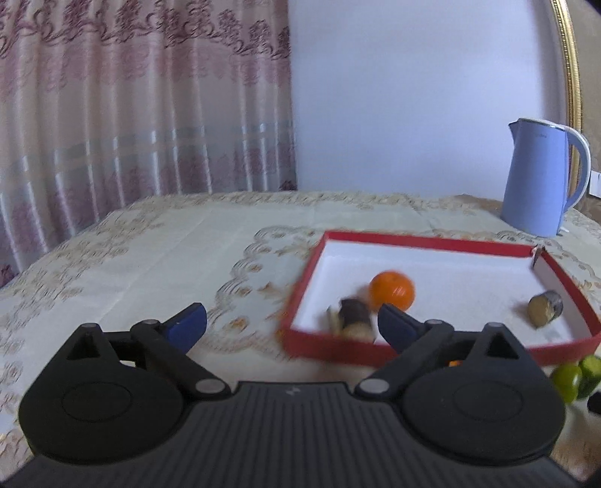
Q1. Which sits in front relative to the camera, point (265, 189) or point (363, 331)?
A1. point (363, 331)

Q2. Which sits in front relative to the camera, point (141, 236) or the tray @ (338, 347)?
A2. the tray @ (338, 347)

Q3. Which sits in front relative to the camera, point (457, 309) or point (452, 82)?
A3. point (457, 309)

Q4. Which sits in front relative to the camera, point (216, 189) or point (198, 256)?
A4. point (198, 256)

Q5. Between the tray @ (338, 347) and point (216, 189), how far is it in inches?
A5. approximately 35.3 inches

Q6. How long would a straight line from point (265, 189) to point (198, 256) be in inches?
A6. approximately 37.3 inches

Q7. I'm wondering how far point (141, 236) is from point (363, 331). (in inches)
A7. approximately 16.0 inches

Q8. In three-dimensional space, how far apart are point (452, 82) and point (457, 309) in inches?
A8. approximately 40.1 inches

